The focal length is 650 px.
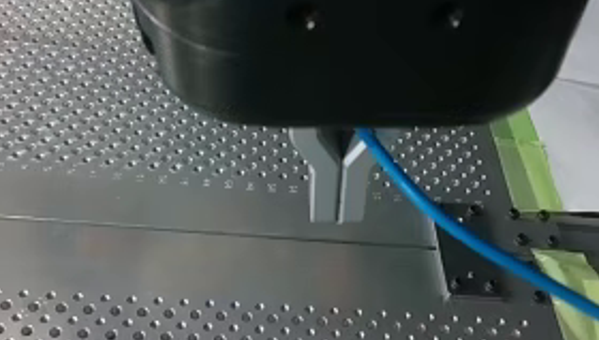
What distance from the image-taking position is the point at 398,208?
1.991 ft

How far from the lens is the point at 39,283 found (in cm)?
49.9

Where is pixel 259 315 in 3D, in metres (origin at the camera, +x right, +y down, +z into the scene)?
(-0.031, 0.115, 0.510)

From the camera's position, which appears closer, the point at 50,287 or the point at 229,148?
the point at 50,287

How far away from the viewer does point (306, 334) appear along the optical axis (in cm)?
50.8

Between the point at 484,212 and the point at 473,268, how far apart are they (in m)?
0.072

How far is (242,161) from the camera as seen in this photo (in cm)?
61.5

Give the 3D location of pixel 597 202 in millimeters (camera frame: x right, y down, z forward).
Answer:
(296, 32, 651)

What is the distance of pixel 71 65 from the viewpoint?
0.666 meters

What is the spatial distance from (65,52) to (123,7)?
0.099 metres

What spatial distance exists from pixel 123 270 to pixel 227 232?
9.3 centimetres

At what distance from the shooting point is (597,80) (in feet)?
2.614

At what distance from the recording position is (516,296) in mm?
560

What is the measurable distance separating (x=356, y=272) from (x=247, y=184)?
0.425 feet

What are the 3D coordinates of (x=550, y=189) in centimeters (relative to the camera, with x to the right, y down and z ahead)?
(25.0, 1.9, 65.1)

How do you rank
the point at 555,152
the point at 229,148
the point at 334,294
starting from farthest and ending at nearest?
the point at 555,152, the point at 229,148, the point at 334,294

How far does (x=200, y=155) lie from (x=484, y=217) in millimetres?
274

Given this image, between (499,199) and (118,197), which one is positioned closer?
(118,197)

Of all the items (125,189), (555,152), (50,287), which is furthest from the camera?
(555,152)

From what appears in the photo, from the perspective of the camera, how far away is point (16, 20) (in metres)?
0.699

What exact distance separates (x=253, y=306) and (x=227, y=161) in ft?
0.509

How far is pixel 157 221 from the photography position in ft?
1.820

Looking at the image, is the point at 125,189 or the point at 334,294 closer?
the point at 334,294
